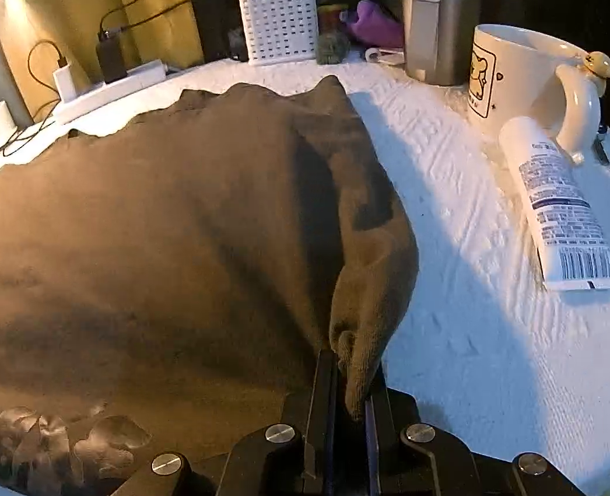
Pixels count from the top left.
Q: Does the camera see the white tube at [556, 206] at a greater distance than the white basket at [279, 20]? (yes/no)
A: No
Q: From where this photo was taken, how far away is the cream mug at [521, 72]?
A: 19 cm
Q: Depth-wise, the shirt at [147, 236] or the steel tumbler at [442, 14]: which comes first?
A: The shirt
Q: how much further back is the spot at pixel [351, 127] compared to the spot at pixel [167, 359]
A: 9 cm
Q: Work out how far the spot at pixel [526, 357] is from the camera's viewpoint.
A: 12 cm
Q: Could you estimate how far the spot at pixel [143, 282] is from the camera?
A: 16 cm
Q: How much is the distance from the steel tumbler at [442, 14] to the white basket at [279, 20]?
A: 22 cm
